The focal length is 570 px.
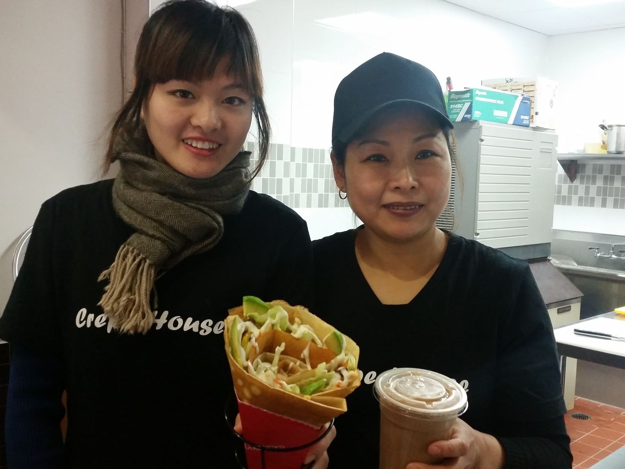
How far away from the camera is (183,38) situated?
3.53 ft

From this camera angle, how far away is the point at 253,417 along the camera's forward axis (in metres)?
0.84

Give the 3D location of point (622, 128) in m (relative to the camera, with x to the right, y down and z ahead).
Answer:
(2.39, -0.82, 4.29)

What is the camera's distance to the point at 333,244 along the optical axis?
1.28 m

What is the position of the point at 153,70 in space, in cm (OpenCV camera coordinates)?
(-30, -31, 111)

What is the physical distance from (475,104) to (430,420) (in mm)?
2952

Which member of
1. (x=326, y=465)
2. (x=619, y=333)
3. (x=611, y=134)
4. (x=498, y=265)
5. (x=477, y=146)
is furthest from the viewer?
(x=611, y=134)

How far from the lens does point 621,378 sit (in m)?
4.15

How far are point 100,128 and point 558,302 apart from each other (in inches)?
121

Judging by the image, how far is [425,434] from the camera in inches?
33.9

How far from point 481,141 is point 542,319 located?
2.56 meters

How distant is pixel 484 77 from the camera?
4432 mm

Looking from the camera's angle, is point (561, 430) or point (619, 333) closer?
point (561, 430)

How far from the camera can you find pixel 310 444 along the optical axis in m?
0.84

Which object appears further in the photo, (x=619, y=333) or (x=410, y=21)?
(x=410, y=21)

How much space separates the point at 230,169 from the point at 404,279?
0.43 metres

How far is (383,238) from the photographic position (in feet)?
3.92

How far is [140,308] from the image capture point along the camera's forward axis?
1.06 meters

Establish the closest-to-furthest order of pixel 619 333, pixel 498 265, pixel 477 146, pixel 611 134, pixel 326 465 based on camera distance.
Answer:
pixel 326 465, pixel 498 265, pixel 619 333, pixel 477 146, pixel 611 134

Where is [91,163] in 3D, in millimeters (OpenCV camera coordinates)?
(-959, -310, 2529)

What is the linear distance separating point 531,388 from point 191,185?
2.51 ft

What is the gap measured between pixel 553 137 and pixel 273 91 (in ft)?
7.36

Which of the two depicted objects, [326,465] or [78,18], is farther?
[78,18]
